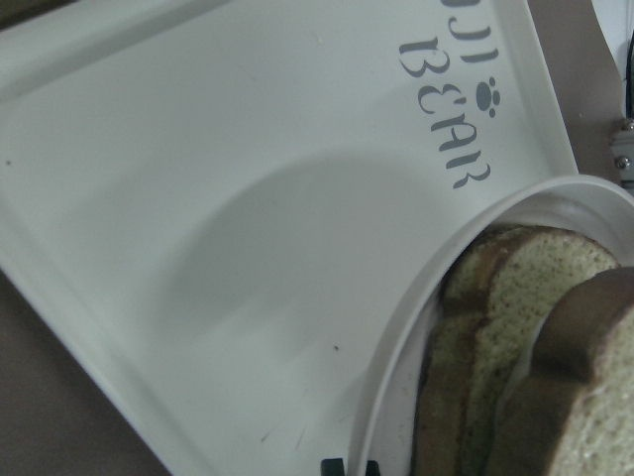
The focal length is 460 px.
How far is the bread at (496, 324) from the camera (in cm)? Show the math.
True size ≈ 8.7 cm
Opposite edges: (412, 453), (559, 229)
Size in the image = √((559 - 412)² + (453 - 229)²) = 268 px
Distance = focal length · true size / size in the image = 460 · 8.7 / 268 = 14.9 cm
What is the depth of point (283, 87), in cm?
18.3
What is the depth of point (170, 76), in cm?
16.0
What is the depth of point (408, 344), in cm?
15.2
